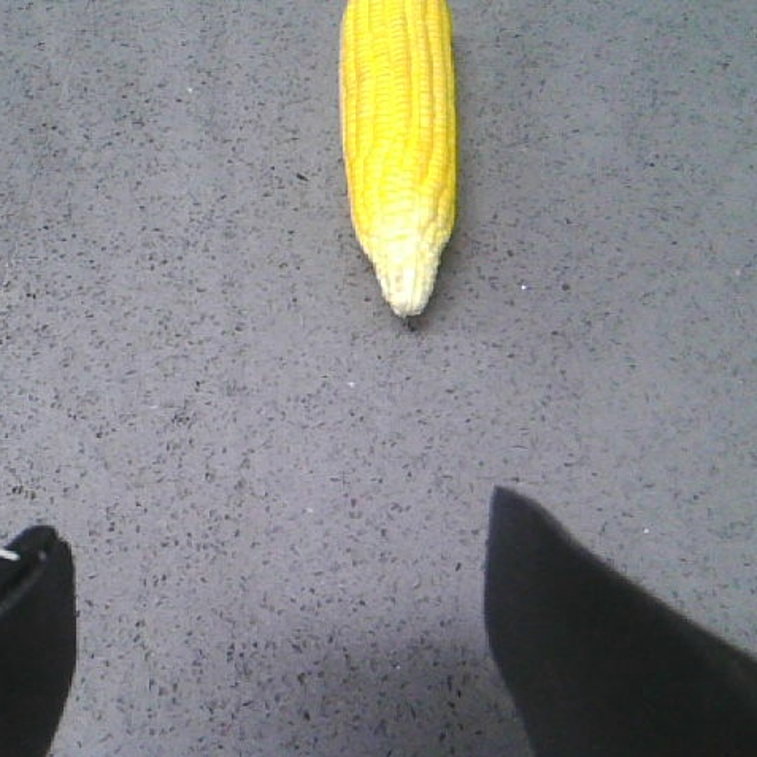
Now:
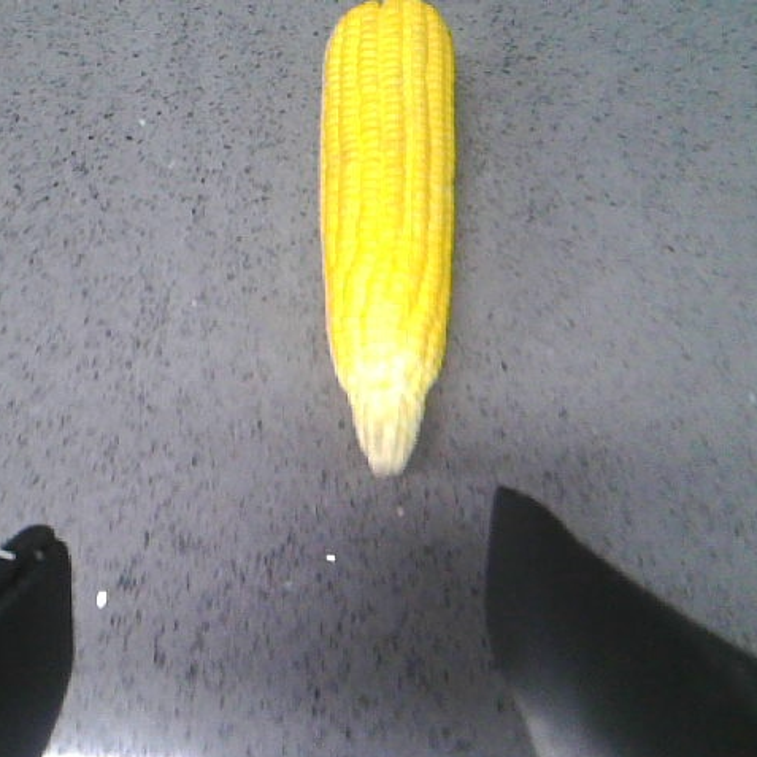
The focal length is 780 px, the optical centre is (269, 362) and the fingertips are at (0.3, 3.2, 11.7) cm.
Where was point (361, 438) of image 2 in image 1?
[383, 286]
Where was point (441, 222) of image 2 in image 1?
[445, 121]
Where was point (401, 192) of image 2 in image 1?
[409, 94]
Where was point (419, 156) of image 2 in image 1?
[423, 70]
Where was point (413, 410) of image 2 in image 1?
[428, 258]
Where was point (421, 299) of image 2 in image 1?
[431, 170]
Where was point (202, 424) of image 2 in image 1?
[244, 301]
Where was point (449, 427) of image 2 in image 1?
[464, 299]
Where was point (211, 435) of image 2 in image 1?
[253, 308]
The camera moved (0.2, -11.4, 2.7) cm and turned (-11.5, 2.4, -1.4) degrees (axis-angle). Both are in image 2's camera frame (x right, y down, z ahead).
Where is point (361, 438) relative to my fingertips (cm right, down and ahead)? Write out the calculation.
Match in image 1: (383, 286)
Lens distortion: small
Corrected for the turn = (383, 286) rotated by (11.5, -2.4, 1.4) degrees = (357, 126)
Shift in y = 126 - 438 = -312 px
Pixels from centre = 126 - 362 = -236 px
Depth = (focal length × move down - pixels from centre × move ahead) / shift = (780 × (-11.4) - (-236) × 2.7) / (-312) = (-8892 - (-637.2)) / (-312) = -8254.8 / (-312) = 26.5 cm
Right of the camera = (x - centre x) × depth / focal length = (361 - 269) × 26.5 / 780 = 3.1 cm
Down from the camera = (y - centre y) × depth / focal length = (438 - 362) × 26.5 / 780 = 2.6 cm
From the fingertips = (right, down, depth) - fingertips = (3.1, 2.6, 26.5) - (0.3, 3.2, 11.7) = (2.8, -0.6, 14.8) cm
Between the fingers? no
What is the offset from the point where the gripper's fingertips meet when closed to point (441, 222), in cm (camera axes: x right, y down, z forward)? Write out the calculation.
Match in image 1: (445, 121)
Lens distortion: small
Corrected for the turn = (445, 121) rotated by (11.5, -2.4, 1.4) degrees = (433, -57)
Shift in y = -57 - 222 = -279 px
Pixels from centre = -57 - 362 = -419 px
Depth = (focal length × move down - pixels from centre × move ahead) / shift = (780 × (-11.4) - (-419) × 2.7) / (-279) = (-8892 - (-1131.3)) / (-279) = -7760.7 / (-279) = 27.8 cm
Right of the camera = (x - centre x) × depth / focal length = (441 - 269) × 27.8 / 780 = 6.1 cm
Down from the camera = (y - centre y) × depth / focal length = (222 - 362) × 27.8 / 780 = -5.0 cm
From the fingertips = (right, down, depth) - fingertips = (6.1, -5.0, 27.8) - (0.3, 3.2, 11.7) = (5.8, -8.2, 16.1) cm
Between the fingers? no
